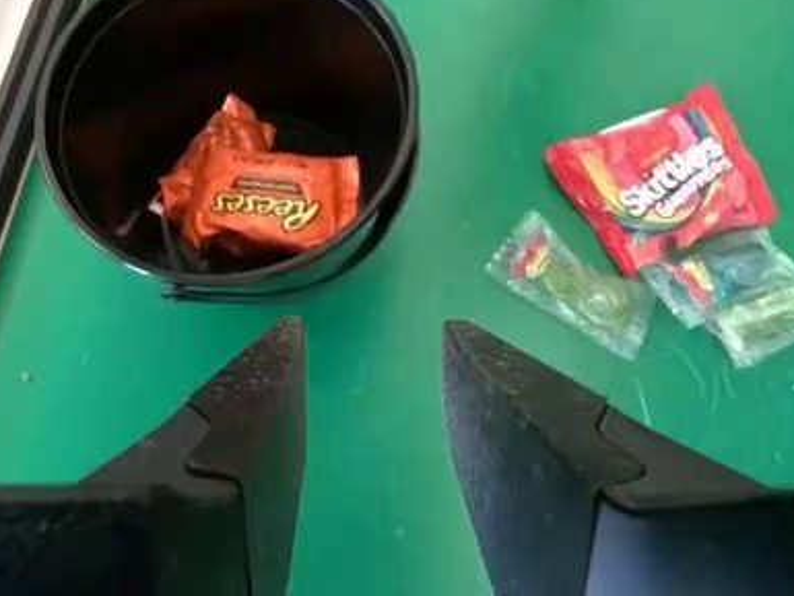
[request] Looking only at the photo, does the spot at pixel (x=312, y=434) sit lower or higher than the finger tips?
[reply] Lower.
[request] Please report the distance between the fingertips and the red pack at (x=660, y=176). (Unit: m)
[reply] 0.286 m.
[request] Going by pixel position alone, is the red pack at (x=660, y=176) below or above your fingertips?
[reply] Above.
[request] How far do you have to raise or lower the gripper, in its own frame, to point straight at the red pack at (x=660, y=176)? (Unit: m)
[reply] 0.033 m down.
